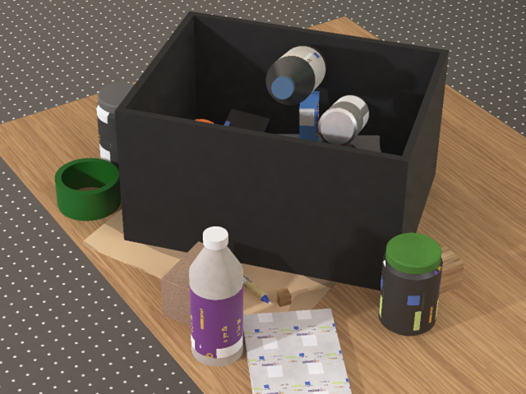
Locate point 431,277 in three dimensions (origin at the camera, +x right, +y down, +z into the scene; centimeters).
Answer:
(21.3, 10.3, 157.5)

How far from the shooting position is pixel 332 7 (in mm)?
4104

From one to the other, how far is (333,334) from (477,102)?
6.996 feet

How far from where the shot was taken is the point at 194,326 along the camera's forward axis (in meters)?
1.563

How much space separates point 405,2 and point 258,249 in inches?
101.06

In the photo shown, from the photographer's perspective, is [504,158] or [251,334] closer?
[251,334]

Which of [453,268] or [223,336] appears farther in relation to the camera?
[453,268]

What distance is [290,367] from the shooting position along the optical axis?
1571 mm

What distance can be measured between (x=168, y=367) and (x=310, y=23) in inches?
64.30

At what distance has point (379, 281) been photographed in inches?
66.82

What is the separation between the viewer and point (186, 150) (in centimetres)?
166.5

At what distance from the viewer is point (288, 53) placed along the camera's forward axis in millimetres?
1763

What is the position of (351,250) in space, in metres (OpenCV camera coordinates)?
(0.120, 0.073, 1.680)

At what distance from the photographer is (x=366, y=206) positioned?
1.630 m

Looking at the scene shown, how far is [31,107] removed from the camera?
3586 millimetres

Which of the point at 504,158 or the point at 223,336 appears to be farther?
the point at 504,158

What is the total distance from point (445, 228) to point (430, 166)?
96 mm
